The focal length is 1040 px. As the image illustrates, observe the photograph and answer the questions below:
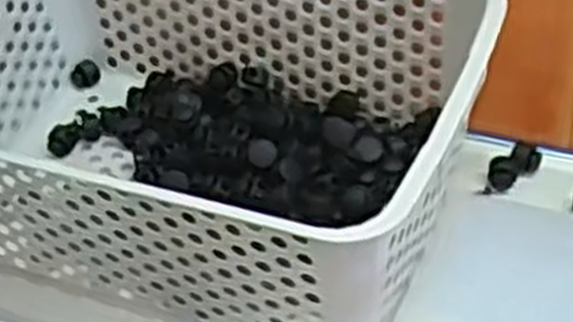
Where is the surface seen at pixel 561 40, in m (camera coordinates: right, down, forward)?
(0.151, -0.066, 0.571)

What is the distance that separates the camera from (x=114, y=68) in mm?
704

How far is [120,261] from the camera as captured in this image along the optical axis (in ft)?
1.734

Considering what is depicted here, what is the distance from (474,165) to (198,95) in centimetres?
17.9

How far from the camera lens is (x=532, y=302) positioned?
0.518 metres

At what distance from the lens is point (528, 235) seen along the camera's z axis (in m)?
0.558

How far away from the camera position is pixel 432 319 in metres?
0.516

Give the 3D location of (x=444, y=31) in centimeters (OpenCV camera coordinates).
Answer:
(8.9, -7.2, 58.3)

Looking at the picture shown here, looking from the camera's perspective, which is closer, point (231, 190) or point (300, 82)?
point (231, 190)

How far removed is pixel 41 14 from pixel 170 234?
246mm

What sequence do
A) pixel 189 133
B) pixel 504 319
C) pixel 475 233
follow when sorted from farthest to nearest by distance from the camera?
1. pixel 189 133
2. pixel 475 233
3. pixel 504 319

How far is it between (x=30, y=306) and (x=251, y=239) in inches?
6.51

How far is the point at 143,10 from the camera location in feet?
2.185

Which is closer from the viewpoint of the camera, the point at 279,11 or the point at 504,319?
the point at 504,319

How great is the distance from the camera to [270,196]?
0.572m

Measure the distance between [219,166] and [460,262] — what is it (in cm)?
14.8

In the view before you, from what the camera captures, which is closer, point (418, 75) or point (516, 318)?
point (516, 318)

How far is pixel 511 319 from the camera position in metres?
0.509

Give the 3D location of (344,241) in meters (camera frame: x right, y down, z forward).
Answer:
(0.024, 0.034, 0.437)

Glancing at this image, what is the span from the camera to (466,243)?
555 millimetres

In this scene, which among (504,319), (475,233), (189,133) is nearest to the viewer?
(504,319)

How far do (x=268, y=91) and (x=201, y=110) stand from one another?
4.3 centimetres
